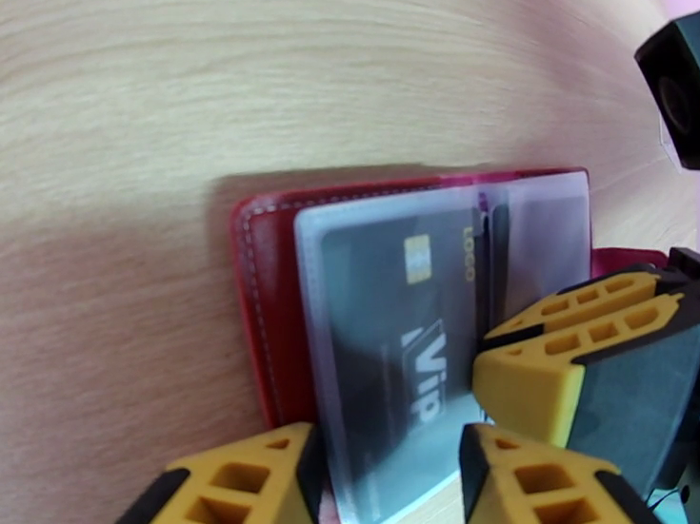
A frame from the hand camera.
Question: Is the dark credit card at pixel (400, 326) less than 4 cm from where the fingers end?
Answer: yes

